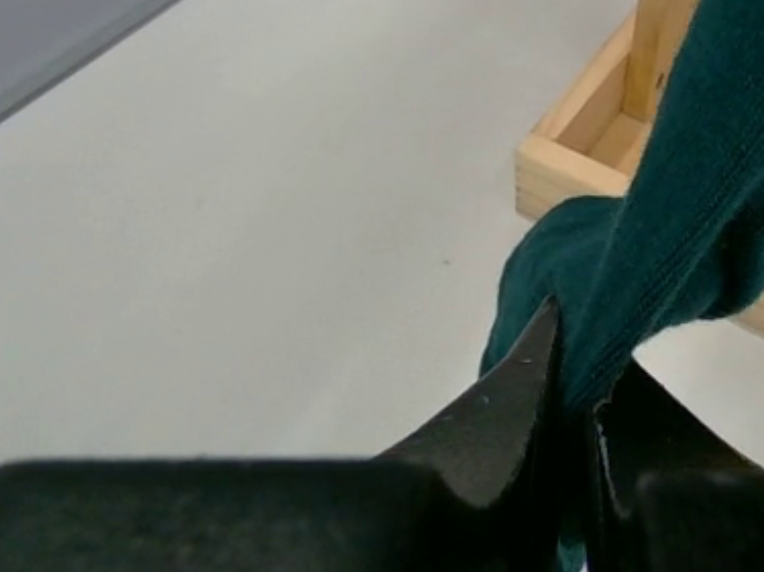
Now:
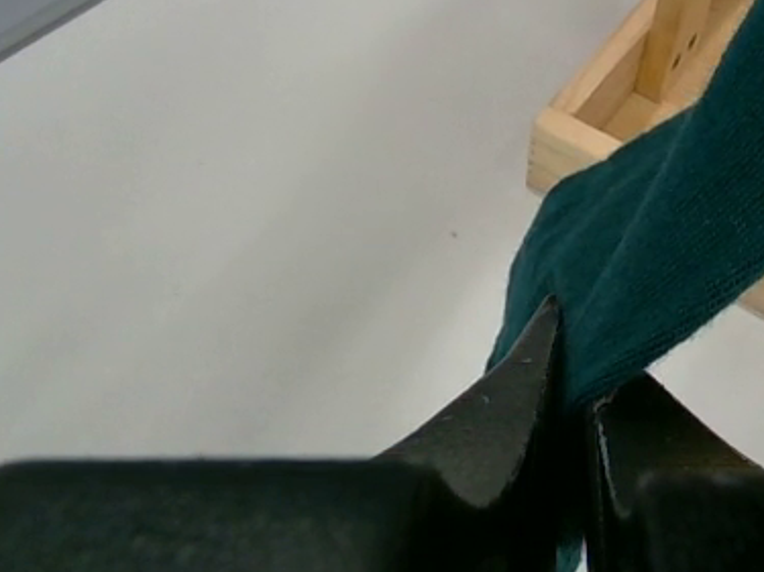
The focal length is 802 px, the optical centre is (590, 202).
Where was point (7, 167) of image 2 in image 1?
[15, 219]
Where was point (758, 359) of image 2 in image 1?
[750, 375]
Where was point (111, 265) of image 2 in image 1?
[114, 310]
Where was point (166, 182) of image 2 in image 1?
[165, 226]
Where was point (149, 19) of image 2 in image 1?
[149, 67]
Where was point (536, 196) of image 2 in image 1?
[527, 221]
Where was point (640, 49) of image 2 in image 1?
[623, 72]
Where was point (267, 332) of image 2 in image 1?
[265, 369]
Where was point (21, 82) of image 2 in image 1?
[27, 135]
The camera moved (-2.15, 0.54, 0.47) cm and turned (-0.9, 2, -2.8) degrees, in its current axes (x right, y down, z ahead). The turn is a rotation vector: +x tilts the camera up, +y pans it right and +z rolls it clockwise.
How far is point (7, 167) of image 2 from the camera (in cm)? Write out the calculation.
In image 1: (15, 219)
Lens distortion: too large to triangulate
Depth by eye ~ 39.4 cm
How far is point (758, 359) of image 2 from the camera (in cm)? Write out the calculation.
In image 1: (750, 375)
Lens distortion: small
Corrected for the turn = (750, 375) rotated by (0.9, -2, 2.8) degrees = (712, 368)
Parallax in x = 712 - 758 = -46 px
Pixels from centre = 712 - 590 = 122 px
Depth = (focal length * move right - pixels from centre * move ahead) / parallax = (802 * (-2.15) - 122 * 0.47) / (-46) = (-1724.3 - 57.34) / (-46) = -1781.64 / (-46) = 38.7 cm
